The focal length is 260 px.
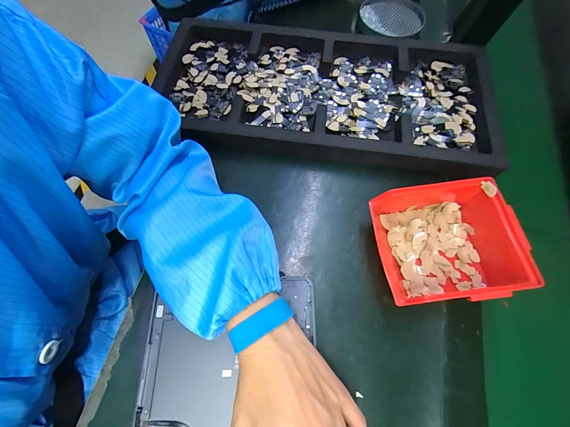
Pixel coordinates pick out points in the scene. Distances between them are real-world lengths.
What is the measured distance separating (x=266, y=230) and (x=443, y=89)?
0.35 metres

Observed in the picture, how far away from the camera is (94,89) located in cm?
23.3

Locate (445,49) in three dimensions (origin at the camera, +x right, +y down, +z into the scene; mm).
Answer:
(240, -245, 392)

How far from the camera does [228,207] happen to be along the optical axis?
0.865ft

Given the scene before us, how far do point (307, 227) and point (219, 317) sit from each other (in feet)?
0.53

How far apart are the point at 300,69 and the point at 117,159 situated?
297 mm

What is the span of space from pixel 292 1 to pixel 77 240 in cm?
50.7

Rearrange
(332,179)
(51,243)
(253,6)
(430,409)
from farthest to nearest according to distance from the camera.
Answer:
(253,6) > (332,179) > (430,409) > (51,243)

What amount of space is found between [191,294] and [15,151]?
165 millimetres

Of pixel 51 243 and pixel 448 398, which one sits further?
pixel 448 398

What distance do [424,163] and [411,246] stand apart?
0.11 meters

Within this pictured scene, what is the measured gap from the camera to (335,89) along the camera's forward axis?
399mm

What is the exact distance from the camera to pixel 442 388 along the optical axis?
0.27 metres

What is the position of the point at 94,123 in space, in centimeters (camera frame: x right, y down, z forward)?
(-16.7, -7.8, 22.9)

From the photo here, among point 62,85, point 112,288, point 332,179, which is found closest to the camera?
point 62,85

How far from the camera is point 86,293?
31.5cm

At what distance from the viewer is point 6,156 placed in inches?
7.23

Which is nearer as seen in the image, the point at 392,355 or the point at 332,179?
the point at 392,355

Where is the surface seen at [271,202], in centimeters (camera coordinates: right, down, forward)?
(-1.9, -1.5, 35.1)

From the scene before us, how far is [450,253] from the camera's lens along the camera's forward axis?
31.6 centimetres

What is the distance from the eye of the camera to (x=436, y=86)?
1.253 ft

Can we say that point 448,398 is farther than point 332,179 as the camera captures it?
No

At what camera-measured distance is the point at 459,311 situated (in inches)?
11.68
